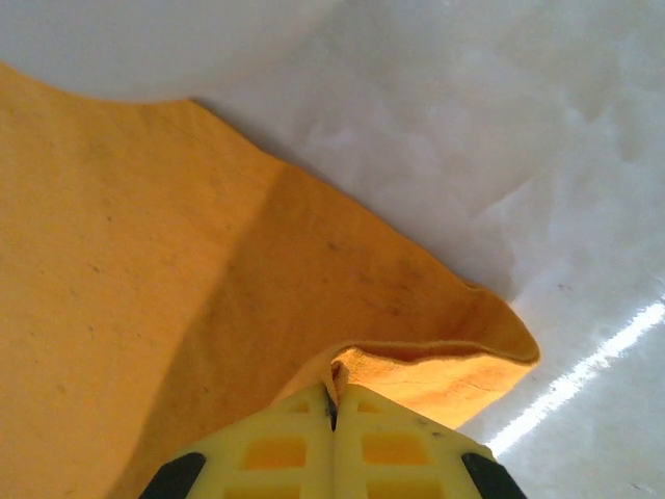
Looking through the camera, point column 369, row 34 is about 13.2cm away.
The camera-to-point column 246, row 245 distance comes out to 17.7cm.
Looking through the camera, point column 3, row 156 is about 20.3cm away.
